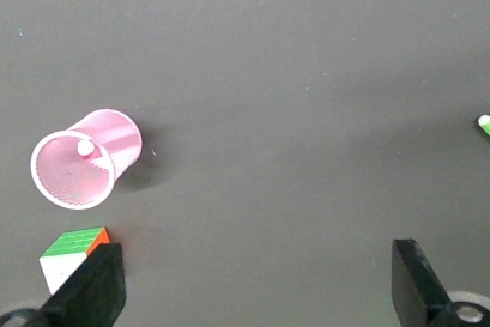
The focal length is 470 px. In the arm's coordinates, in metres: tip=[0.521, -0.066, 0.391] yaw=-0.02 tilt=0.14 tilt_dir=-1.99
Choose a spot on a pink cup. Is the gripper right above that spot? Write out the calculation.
Pink cup: pixel (126, 135)
Going straight down, the gripper lands at: (298, 75)
Gap right in the picture ≈ -0.207 m
Gap up in the picture ≈ -0.067 m
Picture right, in the arm's axes = (cos(yaw), sin(yaw)) = (cos(-0.02), sin(-0.02)) = (1.000, -0.020)
Picture up, in the arm's axes = (-sin(yaw), cos(yaw)) = (0.020, 1.000)
Move = gap right × picture right + gap up × picture up = -0.207 × (1.000, -0.020) + (-0.067) × (0.020, 1.000) = (-0.208, -0.063) m
Target = tip + move = (0.521, -0.066) + (-0.208, -0.063) = (0.313, -0.129) m
Distance to move = √((-0.208)² + (-0.063)²) = 0.217 m
Lined up (within 0.02 m)? 0.217 ≥ 0.02, so no
